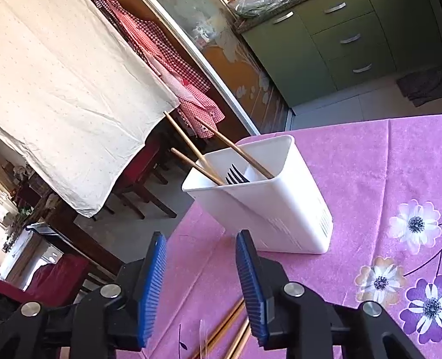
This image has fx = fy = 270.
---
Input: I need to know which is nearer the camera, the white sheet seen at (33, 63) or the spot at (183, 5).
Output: the white sheet seen at (33, 63)
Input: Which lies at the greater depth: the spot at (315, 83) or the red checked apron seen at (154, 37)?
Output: the spot at (315, 83)
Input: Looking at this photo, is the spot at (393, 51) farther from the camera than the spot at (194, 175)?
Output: yes
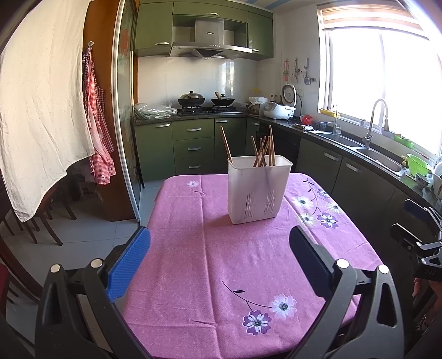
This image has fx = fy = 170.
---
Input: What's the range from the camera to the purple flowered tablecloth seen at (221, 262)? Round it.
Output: 1 ft
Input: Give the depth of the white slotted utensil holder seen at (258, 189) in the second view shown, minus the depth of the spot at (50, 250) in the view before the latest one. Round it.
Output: -10 ft
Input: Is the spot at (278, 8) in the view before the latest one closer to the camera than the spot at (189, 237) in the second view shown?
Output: no
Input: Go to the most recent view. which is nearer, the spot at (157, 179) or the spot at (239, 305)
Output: the spot at (239, 305)
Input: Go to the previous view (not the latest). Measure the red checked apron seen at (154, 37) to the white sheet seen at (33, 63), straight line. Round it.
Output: 2 ft
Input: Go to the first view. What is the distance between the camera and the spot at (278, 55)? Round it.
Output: 5 ft
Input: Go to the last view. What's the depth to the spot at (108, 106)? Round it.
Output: 3 ft
